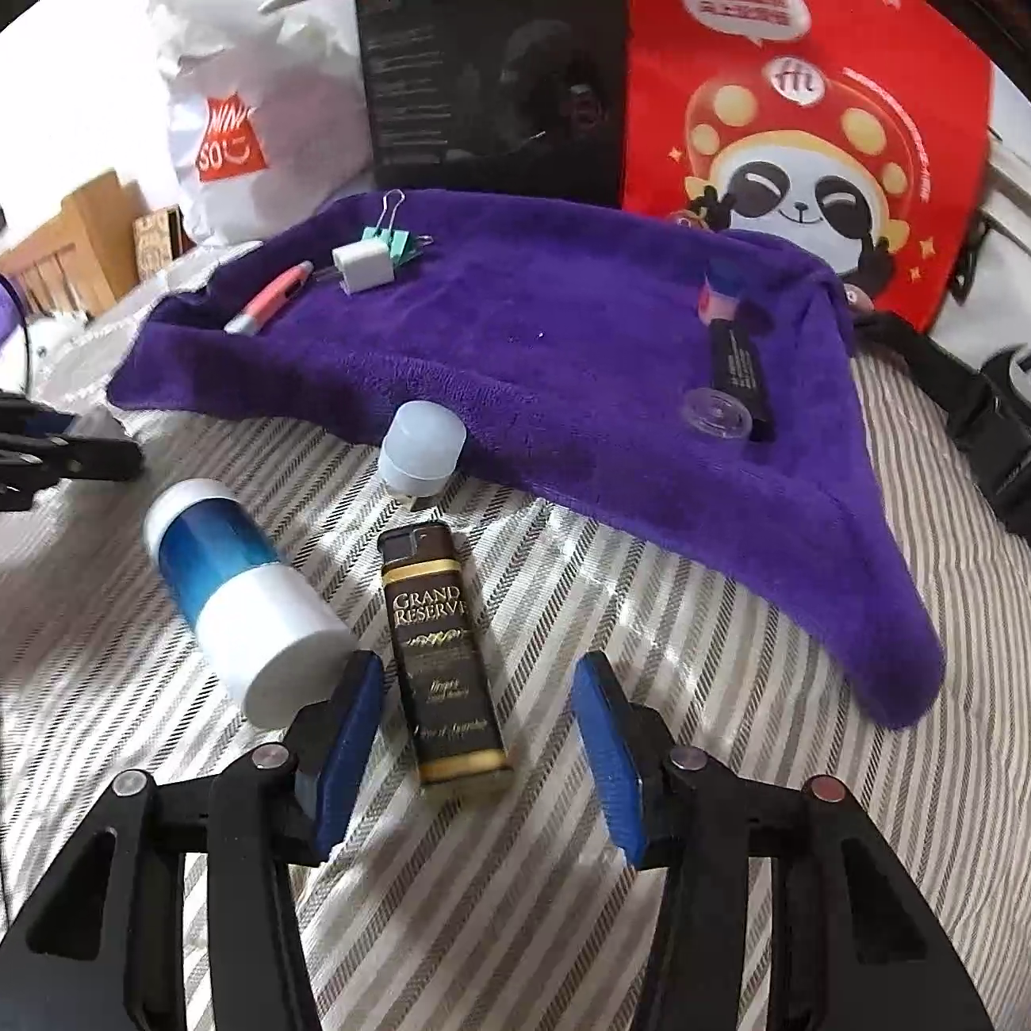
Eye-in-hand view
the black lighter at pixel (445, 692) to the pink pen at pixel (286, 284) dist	10 in
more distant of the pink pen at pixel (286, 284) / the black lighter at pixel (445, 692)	The pink pen
